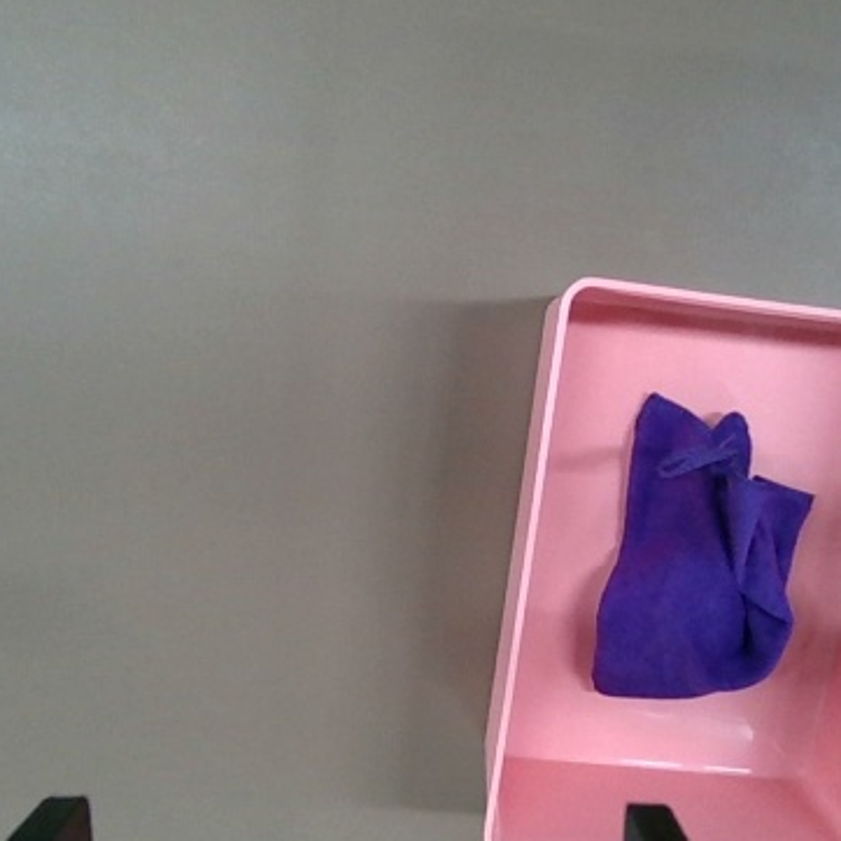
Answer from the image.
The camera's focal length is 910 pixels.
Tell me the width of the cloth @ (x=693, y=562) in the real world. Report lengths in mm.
103 millimetres
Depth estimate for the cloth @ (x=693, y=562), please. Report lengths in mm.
537 millimetres
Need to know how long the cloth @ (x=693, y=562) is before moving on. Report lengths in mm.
179 millimetres
